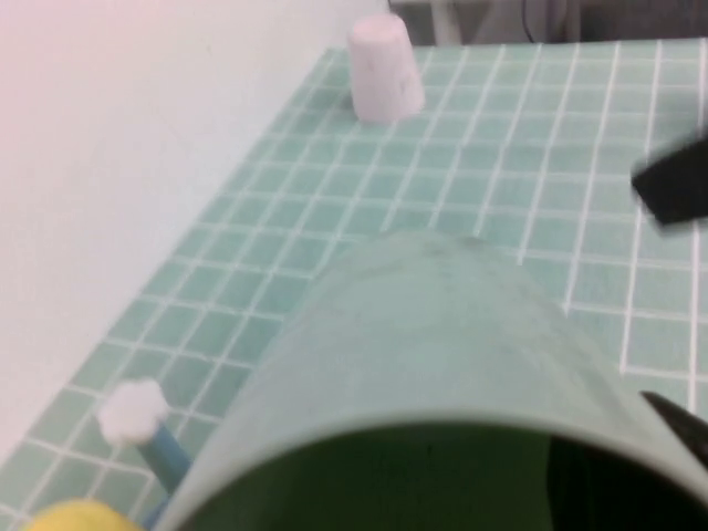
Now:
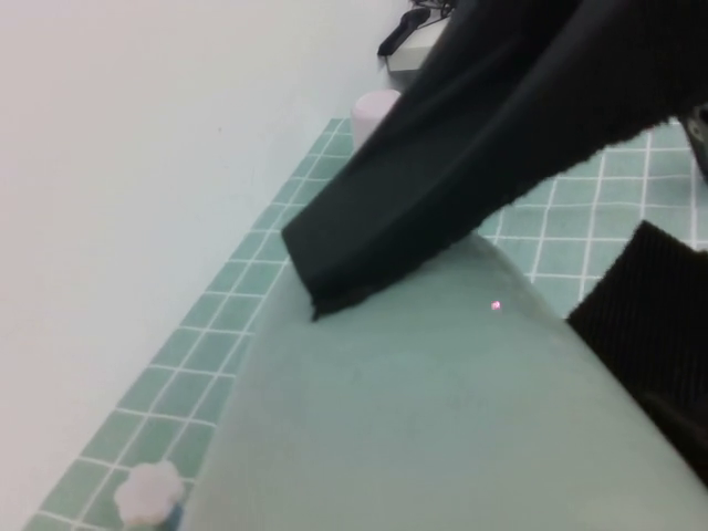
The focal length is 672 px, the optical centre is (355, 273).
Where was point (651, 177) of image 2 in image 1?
[657, 114]
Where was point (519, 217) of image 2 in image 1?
[521, 154]
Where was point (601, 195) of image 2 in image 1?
[605, 132]
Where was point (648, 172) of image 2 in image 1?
[654, 108]
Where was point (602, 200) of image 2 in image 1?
[606, 137]
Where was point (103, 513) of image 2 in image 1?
[91, 441]
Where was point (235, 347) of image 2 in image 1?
[225, 280]
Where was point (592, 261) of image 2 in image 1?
[593, 199]
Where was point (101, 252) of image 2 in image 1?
[86, 176]
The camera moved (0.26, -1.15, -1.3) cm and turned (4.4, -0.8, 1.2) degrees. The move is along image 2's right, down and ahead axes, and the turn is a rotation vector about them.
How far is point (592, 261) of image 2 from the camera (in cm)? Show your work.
Same point in image 1: (593, 199)
Lens distortion: small
With the camera's turn undone = (593, 199) rotated by (-4.4, 0.8, -1.2) degrees = (601, 246)
Shift in y = 246 - 261 = -15 px
Pixels from centre = 246 - 273 = -27 px
Depth = (focal length * move down - pixels from centre * move ahead) / shift = (672 * (-1.15) - (-27) * (-1.3)) / (-15) = (-772.8 - 35.1) / (-15) = -807.9 / (-15) = 53.9 cm
